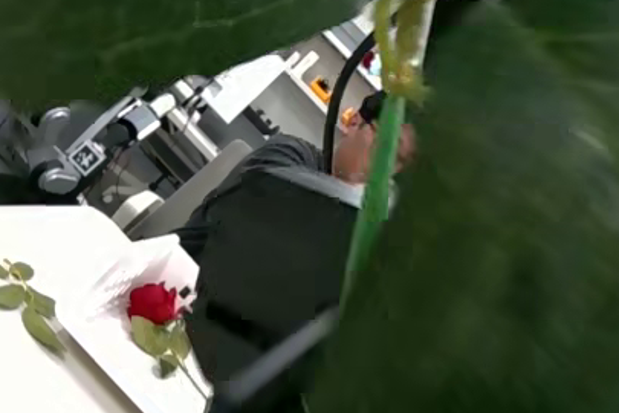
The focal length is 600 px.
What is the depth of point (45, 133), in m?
2.064
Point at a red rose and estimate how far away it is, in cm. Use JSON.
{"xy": [153, 302], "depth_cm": 85.3}
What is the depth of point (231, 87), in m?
3.070
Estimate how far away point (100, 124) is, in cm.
215.9
